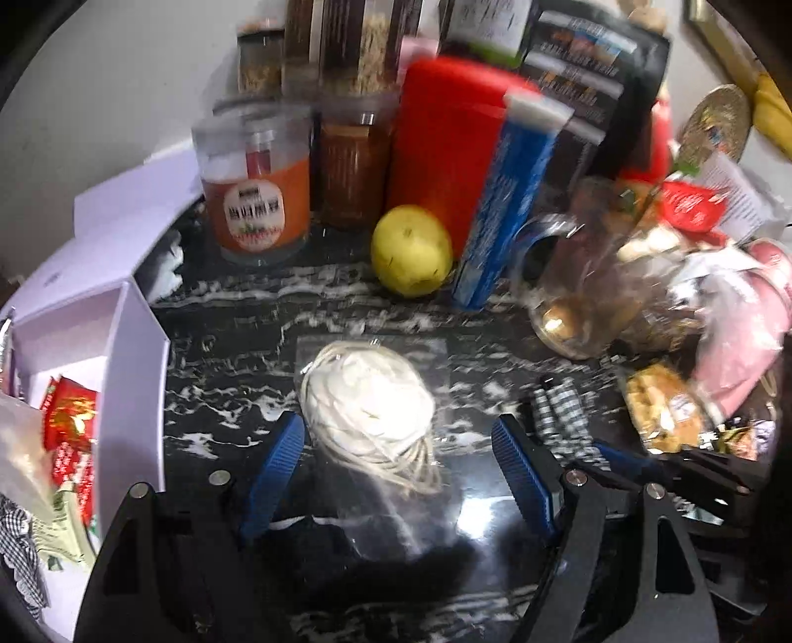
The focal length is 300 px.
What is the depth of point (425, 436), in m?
0.14
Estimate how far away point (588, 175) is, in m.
0.19
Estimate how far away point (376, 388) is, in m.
0.14
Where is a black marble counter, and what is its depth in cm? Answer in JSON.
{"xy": [238, 317], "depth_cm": 18.2}
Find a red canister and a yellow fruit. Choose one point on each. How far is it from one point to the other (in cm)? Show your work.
Red canister: at (446, 149), depth ~ 16.4 cm
Yellow fruit: at (411, 250), depth ~ 17.4 cm
Offset across the image ~ 7.1 cm
Depth offset = 17.4 - 16.4 = 1.0 cm
Total distance = sqrt(offset across the image**2 + depth offset**2) = sqrt(7.1**2 + 1.0**2) = 7.2 cm
